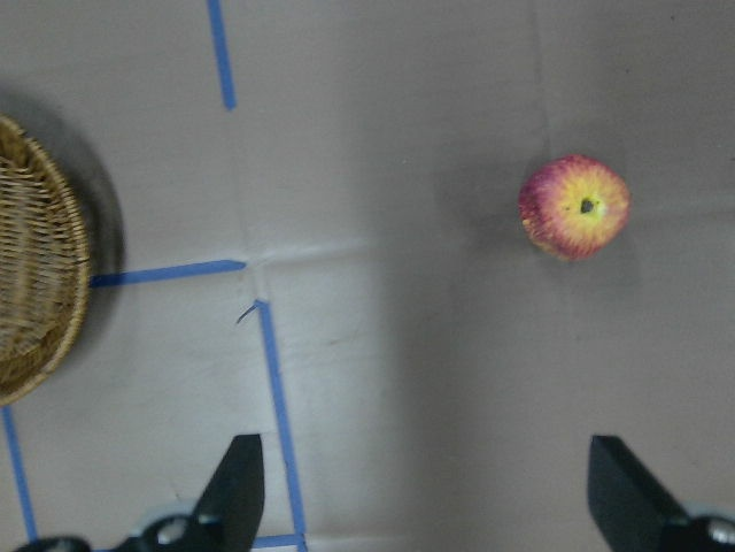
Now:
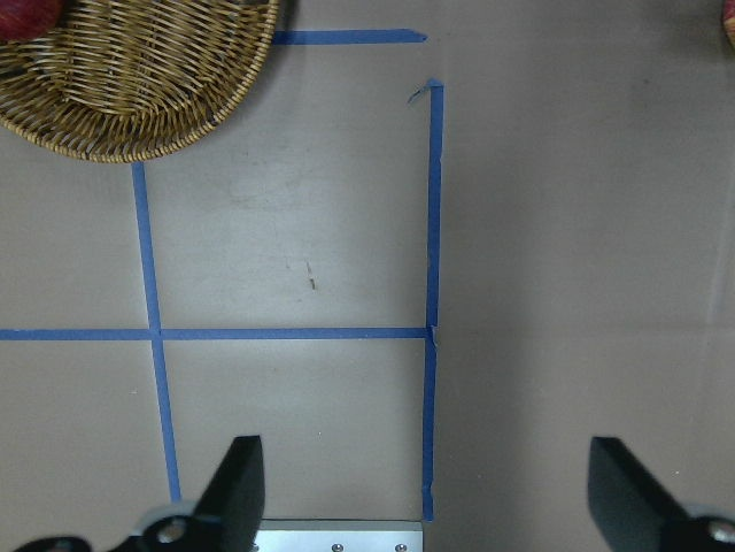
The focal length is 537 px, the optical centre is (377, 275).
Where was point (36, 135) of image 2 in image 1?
out of view
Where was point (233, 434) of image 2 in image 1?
out of view
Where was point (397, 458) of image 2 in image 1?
out of view
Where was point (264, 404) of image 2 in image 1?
out of view
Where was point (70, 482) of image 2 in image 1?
out of view
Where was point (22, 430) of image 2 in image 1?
out of view
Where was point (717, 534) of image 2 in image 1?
on the gripper
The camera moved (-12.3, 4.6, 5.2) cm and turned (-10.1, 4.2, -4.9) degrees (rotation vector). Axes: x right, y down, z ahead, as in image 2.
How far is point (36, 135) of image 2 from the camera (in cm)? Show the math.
In image 1: out of view, so can't triangulate
Depth ≈ 37.6 cm
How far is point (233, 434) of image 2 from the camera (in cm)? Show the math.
In image 1: out of view, so can't triangulate
Depth ≈ 49.0 cm
